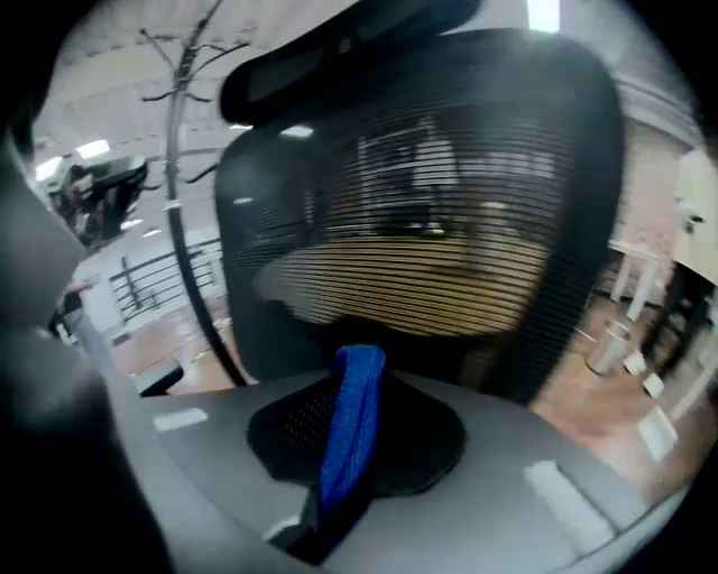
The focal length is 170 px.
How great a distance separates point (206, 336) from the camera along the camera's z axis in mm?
410

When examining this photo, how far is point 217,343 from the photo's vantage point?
0.43 meters

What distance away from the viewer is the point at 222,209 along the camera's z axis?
0.22m

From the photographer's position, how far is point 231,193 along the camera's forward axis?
21.0 centimetres

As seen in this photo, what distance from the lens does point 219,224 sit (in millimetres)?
229

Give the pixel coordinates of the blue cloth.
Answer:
[348, 442]

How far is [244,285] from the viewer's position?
224 millimetres

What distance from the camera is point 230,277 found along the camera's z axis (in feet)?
0.77
